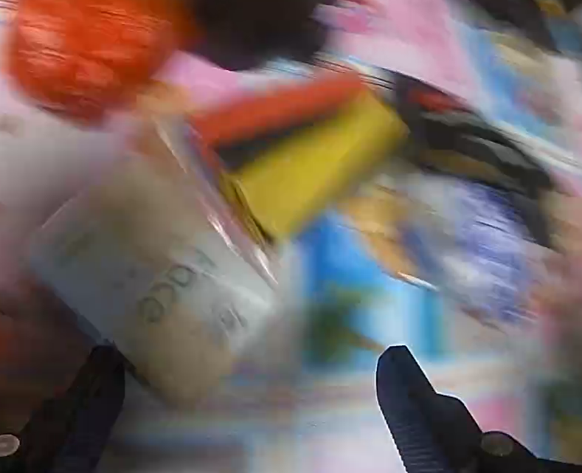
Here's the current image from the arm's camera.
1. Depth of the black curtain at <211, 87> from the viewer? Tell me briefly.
I can't spot any black curtain.
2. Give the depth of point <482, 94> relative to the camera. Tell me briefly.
The camera is 26.9 cm from point <482, 94>.
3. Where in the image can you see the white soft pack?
<167, 276>
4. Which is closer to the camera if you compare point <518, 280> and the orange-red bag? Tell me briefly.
Should be the orange-red bag.
